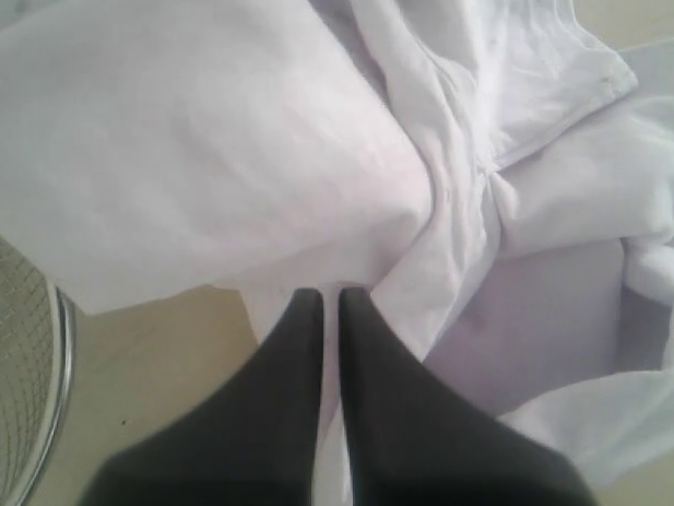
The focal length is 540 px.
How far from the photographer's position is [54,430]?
176 mm

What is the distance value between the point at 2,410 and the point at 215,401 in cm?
19.3

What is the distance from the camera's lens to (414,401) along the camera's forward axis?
7.7 centimetres

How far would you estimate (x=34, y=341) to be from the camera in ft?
0.74

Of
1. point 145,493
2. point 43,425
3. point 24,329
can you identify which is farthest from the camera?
point 24,329

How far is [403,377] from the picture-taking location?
0.08 m

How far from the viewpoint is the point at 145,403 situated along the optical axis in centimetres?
23.5

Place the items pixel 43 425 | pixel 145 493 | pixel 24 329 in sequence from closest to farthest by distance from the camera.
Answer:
pixel 145 493 < pixel 43 425 < pixel 24 329

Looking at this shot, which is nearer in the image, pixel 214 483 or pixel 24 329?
pixel 214 483

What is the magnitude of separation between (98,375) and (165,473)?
7.56 inches

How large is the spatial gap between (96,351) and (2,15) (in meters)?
0.14

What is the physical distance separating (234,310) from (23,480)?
9.6 centimetres

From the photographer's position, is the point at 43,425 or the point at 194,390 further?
the point at 194,390

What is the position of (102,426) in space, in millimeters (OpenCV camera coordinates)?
(-99, 73, 232)

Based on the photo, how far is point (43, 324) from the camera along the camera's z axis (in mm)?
225

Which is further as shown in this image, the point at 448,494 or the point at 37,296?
the point at 37,296

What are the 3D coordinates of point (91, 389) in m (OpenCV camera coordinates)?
(-0.103, 0.057, 0.231)

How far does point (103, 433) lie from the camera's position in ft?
0.76

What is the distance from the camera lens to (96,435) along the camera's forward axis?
23.2cm

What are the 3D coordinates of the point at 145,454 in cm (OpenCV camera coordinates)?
(-2.2, 2.3, 6.4)

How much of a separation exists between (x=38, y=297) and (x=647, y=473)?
0.29 metres

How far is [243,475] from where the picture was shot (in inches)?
2.37
